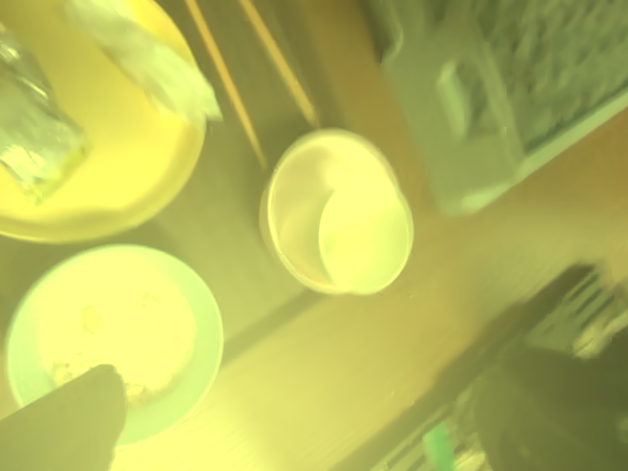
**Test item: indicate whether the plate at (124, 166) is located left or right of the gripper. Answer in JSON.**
{"value": "left"}

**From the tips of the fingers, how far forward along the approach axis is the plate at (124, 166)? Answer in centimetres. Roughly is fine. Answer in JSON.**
{"value_cm": 22}

